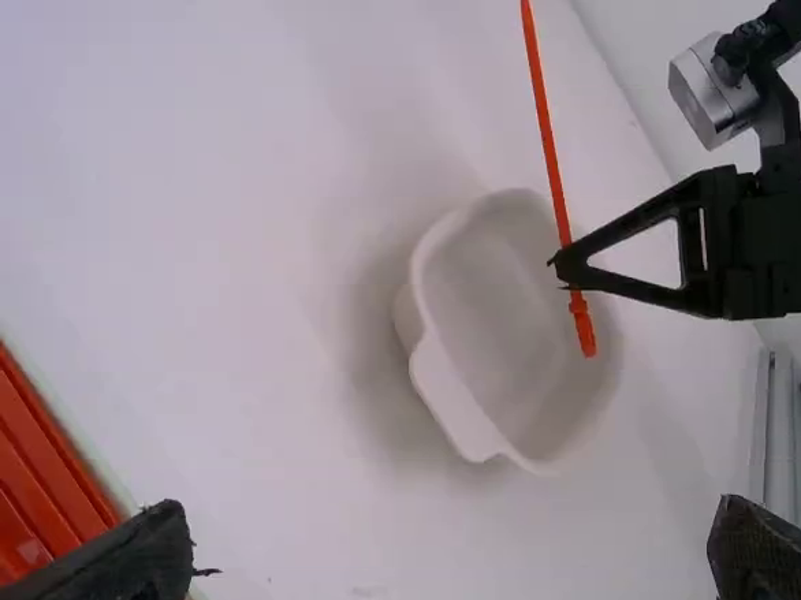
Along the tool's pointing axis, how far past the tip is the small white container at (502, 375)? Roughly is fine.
22 centimeters
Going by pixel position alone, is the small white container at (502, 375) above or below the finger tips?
Above
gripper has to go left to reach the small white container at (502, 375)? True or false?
False
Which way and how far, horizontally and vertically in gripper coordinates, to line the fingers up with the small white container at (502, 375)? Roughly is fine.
Right: 3 centimeters; down: 10 centimeters
